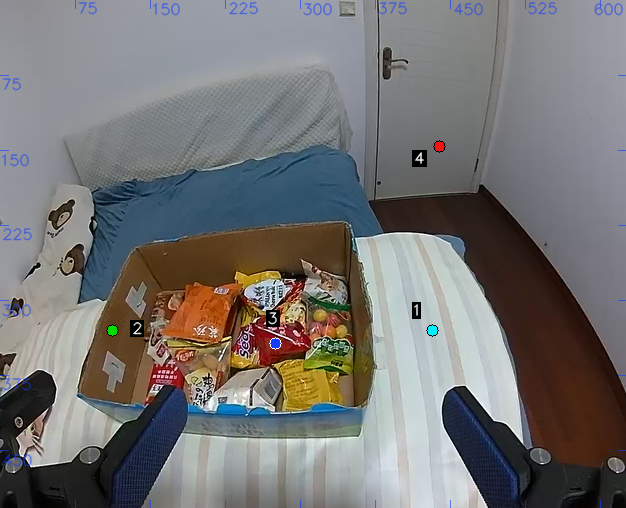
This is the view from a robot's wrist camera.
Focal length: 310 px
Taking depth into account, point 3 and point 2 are 9.0 in apart.
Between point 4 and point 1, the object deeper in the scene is point 4.
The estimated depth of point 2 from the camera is 14.0 in.
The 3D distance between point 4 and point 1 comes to 55.1 in.
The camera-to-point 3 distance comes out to 14.0 in.
